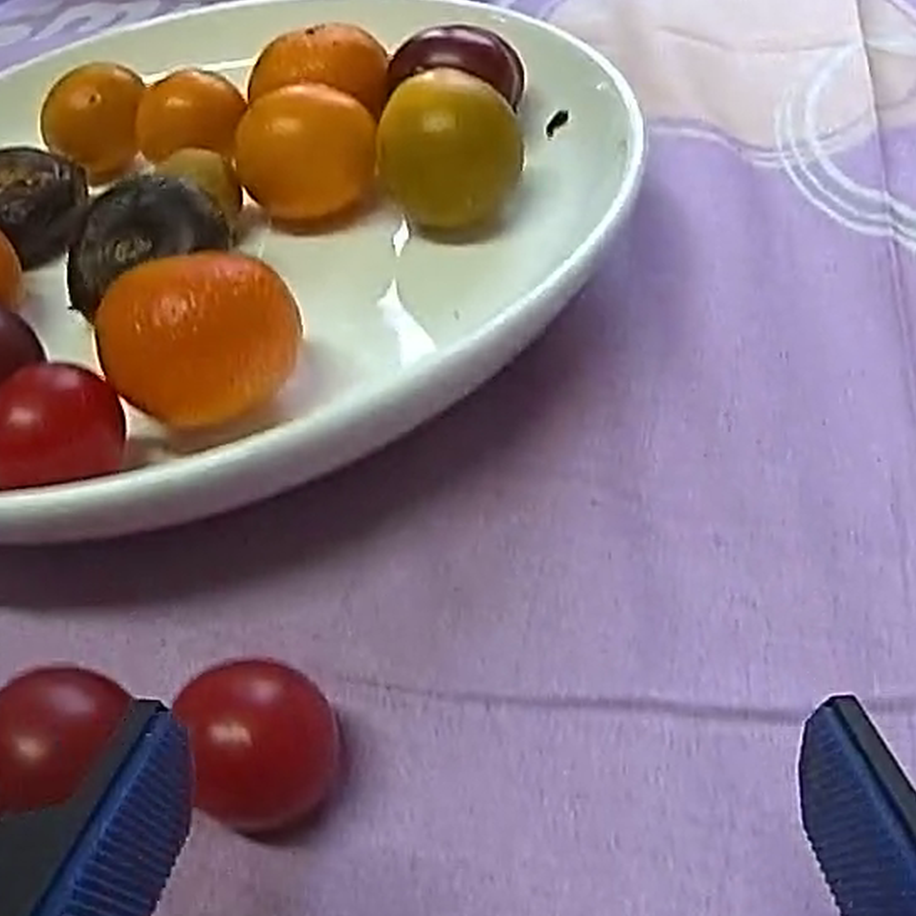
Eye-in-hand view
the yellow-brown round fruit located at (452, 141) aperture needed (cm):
3.7
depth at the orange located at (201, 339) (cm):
19.3
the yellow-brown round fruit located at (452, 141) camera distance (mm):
247
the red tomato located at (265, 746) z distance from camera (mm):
147
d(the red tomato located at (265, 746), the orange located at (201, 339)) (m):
0.083
